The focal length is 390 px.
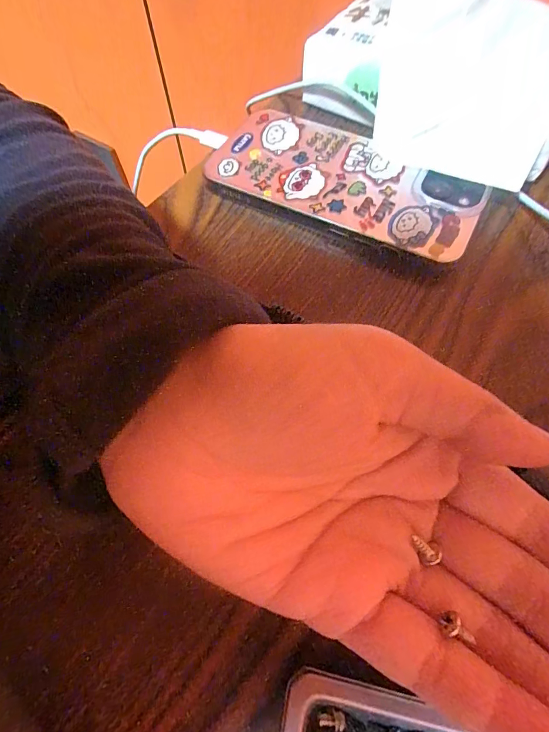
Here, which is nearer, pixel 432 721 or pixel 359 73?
pixel 432 721

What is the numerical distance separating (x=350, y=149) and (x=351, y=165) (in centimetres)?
1.0

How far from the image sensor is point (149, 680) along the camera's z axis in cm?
12.1

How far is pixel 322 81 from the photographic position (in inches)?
8.83

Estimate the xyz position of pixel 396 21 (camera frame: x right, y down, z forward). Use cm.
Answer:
(6.1, -17.3, 19.6)

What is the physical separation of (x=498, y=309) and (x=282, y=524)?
5.80 inches

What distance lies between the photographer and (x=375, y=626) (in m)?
0.094

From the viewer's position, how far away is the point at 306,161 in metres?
0.212

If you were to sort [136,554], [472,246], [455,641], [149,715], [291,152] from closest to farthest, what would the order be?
[455,641] → [149,715] → [136,554] → [472,246] → [291,152]

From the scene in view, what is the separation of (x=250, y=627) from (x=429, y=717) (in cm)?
5.6

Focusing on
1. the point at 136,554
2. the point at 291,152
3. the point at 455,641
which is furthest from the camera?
the point at 291,152

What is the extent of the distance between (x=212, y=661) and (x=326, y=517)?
65mm

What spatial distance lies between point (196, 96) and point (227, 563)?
1.657ft

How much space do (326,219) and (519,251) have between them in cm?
9.8

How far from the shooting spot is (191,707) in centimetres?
11.8

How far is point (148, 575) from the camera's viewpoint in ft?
0.443

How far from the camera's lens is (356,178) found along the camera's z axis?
0.673ft

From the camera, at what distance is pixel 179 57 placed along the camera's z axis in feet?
1.186

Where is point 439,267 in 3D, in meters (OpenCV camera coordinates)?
(0.078, -0.047, 0.185)

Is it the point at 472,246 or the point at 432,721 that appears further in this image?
the point at 472,246

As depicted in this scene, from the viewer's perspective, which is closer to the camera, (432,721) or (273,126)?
(432,721)

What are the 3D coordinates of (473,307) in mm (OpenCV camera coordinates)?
(93, -27, 182)

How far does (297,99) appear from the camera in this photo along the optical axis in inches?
9.73
